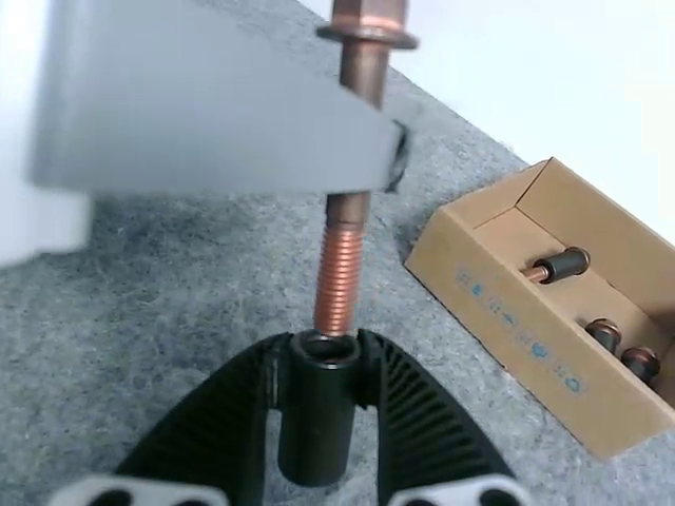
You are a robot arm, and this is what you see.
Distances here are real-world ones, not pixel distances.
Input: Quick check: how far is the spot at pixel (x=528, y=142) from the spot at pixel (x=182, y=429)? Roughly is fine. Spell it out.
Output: forty-four centimetres
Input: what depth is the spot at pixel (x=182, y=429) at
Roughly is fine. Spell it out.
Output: nine centimetres
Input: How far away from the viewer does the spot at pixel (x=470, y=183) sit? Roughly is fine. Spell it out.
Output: forty centimetres
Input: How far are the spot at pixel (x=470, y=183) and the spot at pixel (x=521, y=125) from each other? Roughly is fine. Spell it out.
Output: ten centimetres
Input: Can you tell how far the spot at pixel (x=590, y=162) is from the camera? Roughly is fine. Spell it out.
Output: forty-two centimetres
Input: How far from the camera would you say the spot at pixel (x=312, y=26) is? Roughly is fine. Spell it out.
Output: fifty-two centimetres
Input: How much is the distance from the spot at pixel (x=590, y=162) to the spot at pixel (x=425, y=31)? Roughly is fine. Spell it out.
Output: twenty-one centimetres
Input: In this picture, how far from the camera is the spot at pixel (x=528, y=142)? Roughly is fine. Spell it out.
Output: forty-five centimetres
